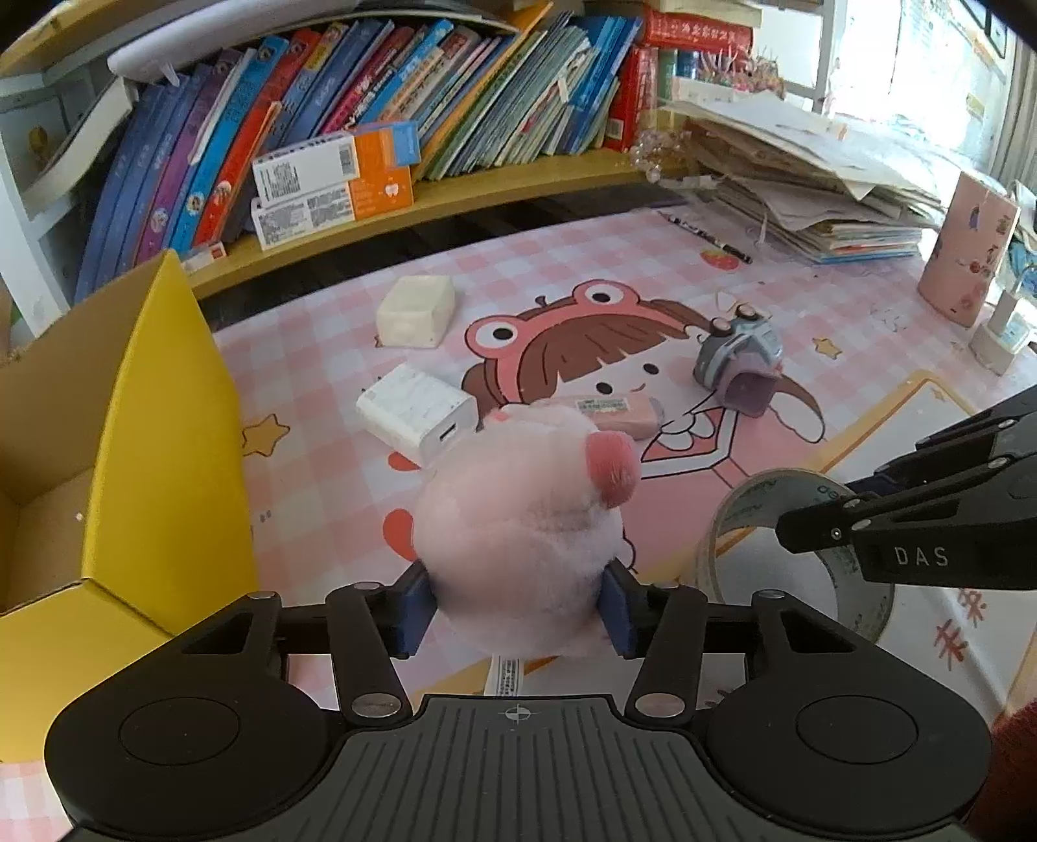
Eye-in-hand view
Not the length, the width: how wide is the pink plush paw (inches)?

2.4 in

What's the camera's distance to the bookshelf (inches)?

16.7 in

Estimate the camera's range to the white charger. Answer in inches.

9.4 in

